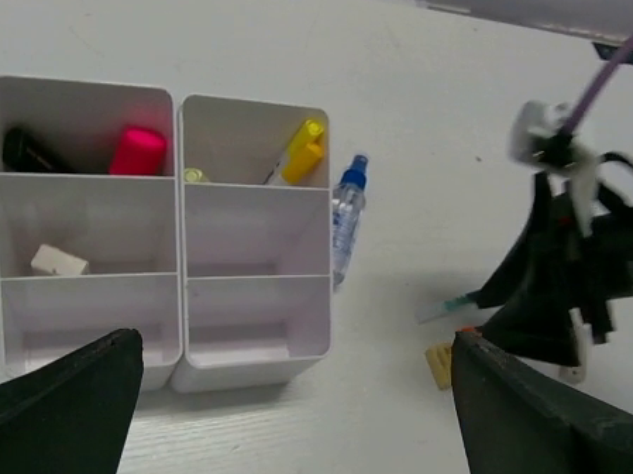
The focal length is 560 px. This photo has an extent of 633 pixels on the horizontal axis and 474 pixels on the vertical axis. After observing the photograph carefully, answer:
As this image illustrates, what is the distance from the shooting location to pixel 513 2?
2.490 feet

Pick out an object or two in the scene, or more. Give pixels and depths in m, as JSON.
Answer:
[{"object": "small white block", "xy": [59, 260], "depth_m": 0.333}, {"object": "yellow-ended marker", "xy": [303, 148], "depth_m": 0.365}, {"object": "pink-ended marker", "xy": [138, 151], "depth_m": 0.337}]

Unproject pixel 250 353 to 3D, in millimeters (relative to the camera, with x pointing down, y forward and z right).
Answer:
(86, 404, -49)

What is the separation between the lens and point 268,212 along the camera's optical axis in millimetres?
369

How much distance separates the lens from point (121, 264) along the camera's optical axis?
1.320 ft

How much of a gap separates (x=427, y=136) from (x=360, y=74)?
9.6 cm

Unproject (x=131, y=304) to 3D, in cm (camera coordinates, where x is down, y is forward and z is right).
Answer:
(4.2, 34.5, -11.6)

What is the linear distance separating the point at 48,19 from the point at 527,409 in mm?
526

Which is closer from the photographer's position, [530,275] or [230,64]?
[530,275]

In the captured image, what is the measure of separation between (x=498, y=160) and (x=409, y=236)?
0.545 ft

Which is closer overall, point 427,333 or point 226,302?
point 226,302

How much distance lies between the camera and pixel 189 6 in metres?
0.55

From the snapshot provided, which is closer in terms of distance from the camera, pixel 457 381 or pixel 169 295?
pixel 457 381

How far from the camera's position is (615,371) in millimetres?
521

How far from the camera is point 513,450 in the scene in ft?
0.32

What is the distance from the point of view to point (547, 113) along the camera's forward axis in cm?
33.5

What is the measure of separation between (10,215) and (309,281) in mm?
179

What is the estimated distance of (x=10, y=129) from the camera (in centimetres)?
31.8
